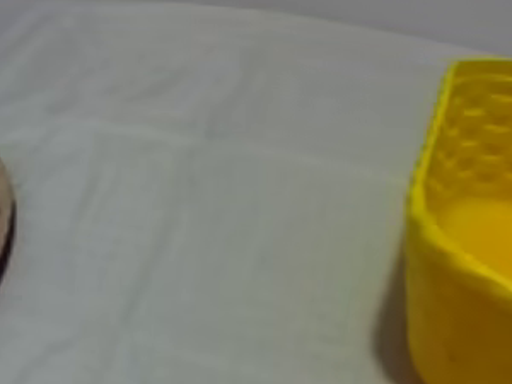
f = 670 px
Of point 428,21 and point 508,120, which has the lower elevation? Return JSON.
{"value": "point 428,21"}
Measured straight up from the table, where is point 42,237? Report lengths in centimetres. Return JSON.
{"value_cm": 0.0}
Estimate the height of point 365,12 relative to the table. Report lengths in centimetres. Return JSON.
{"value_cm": 2.4}
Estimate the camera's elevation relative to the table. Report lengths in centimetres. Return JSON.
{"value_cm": 26.1}
